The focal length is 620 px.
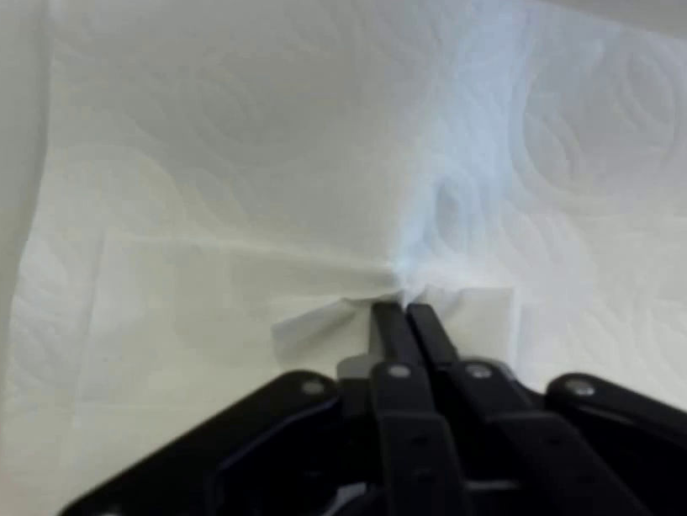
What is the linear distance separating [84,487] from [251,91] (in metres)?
0.14

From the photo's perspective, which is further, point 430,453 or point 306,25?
point 306,25

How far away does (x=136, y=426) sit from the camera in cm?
18.7

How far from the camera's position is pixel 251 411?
11.0cm

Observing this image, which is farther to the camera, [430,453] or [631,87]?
[631,87]

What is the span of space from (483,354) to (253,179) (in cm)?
8.7

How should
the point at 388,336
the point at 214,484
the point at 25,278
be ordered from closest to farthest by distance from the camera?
the point at 214,484 < the point at 388,336 < the point at 25,278

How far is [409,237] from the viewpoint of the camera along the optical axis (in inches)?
7.48

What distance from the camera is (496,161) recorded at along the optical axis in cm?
19.5

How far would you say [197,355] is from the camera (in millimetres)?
188

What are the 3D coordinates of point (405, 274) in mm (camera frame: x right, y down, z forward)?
(19, 5, 190)

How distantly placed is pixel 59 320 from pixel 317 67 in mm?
112

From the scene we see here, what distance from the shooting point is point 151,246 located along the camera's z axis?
188mm

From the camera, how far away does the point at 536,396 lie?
0.13 meters

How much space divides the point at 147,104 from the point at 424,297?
0.10 meters

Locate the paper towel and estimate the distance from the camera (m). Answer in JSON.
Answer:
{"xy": [224, 139], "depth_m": 0.190}

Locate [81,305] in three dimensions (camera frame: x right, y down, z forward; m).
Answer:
(-0.082, 0.015, 0.187)

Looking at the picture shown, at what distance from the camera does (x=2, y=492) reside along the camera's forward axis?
18.9 centimetres
